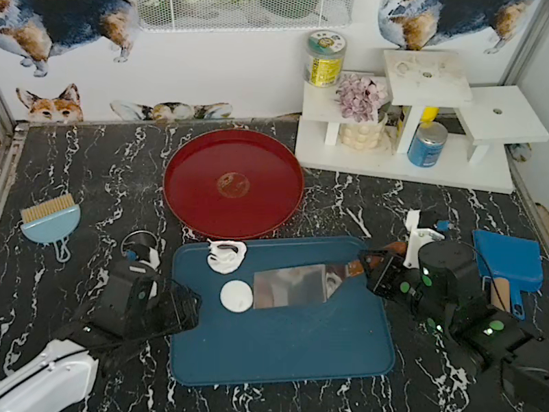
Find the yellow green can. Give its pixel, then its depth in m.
(325, 51), 1.025 m
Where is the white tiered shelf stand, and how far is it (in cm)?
(423, 120), 108.9 cm
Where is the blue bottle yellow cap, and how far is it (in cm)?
(427, 144), 108.0 cm
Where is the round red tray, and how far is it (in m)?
(233, 183), 1.119 m
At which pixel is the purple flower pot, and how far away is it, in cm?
(364, 101), 96.7 cm
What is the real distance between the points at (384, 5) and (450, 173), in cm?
39.6
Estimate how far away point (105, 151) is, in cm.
119.1
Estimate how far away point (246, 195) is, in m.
1.095
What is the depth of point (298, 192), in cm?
108.1
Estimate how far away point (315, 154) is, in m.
1.161
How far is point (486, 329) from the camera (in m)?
0.613
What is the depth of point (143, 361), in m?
0.872
